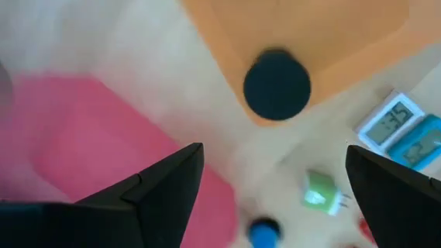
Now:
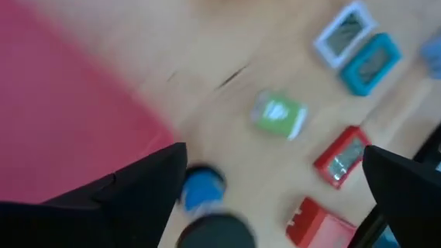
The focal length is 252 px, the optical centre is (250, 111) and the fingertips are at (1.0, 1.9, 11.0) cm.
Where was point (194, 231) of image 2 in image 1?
out of view
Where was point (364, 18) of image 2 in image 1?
[411, 108]
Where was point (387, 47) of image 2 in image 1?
out of view
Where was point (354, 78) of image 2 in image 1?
[401, 160]
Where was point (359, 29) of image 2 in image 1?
[405, 117]
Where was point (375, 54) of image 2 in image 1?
[426, 138]
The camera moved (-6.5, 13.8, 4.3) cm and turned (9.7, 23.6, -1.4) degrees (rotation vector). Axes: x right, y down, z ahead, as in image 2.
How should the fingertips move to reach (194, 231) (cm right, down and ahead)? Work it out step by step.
In image 1: out of view, so can't triangulate
Depth by eye ≈ 13.4 cm
Right of the camera = (x − centre x) × depth ÷ focal length = (194 − 250) × 13.4 ÷ 252 = -3.0 cm
Down from the camera = (y − centre y) × depth ÷ focal length = (231 − 111) × 13.4 ÷ 252 = 6.4 cm
From the fingertips = (right, down, depth) − fingertips = (-3.0, 6.4, 13.4) − (1.0, 1.9, 11.0) = (-4.0, 4.5, 2.4) cm
Would the fingertips close on that exact spot? no
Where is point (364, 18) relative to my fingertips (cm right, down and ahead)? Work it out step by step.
In image 1: (411, 108)
Lens distortion: small
With the camera's turn undone = (411, 108) rotated by (-9.7, -23.6, 1.4) degrees = (290, 151)
Disparity in y = 151 − 18 = 133 px
Pixels from centre = 151 − 111 = 40 px
Depth = (focal length × move down − pixels from centre × move ahead) ÷ disparity = (252 × 13.8 − 40 × 4.3) ÷ 133 = (3477.6 − 172) ÷ 133 = 3305.6 ÷ 133 = 24.9 cm
Right of the camera ≈ 11.4 cm
Down from the camera ≈ -9.3 cm
From the fingertips = (right, down, depth) − fingertips = (11.4, -9.3, 24.9) − (1.0, 1.9, 11.0) = (10.4, -11.2, 13.9) cm
Would the fingertips close on that exact spot? no
